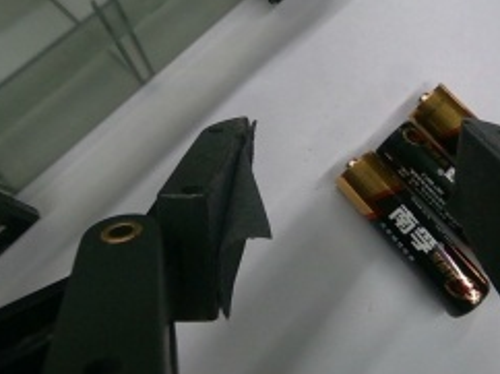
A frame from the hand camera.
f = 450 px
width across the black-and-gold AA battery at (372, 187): 1.2 centimeters
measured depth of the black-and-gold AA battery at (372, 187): 12.1 centimeters
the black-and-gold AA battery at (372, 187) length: 4.8 centimeters
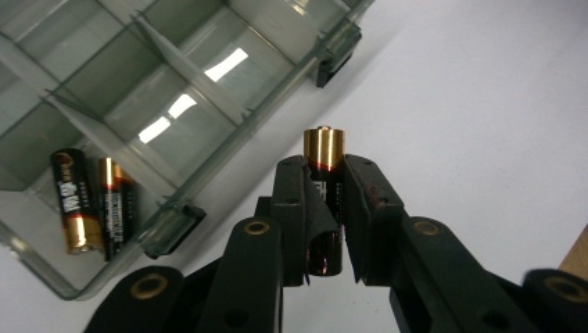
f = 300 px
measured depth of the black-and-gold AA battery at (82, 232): 13.0 centimeters
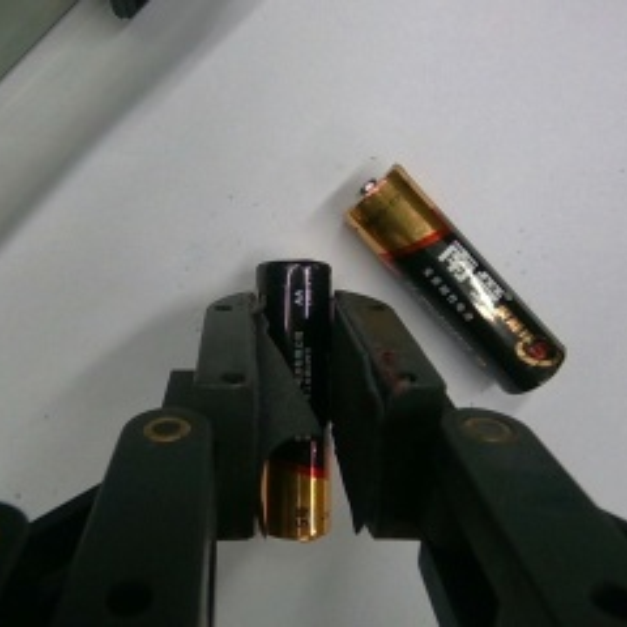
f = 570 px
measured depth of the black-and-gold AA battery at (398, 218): 10.2 centimeters
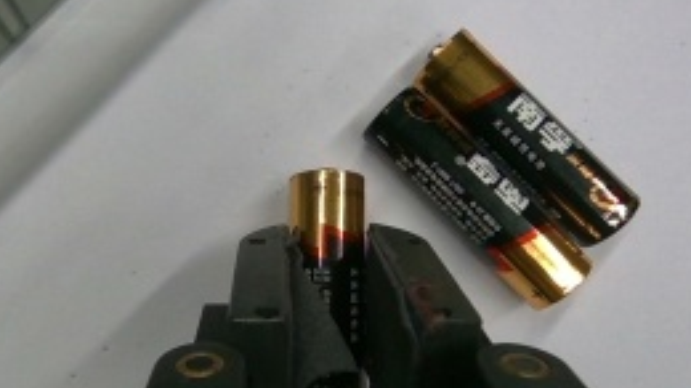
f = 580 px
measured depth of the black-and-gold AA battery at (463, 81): 10.9 centimeters
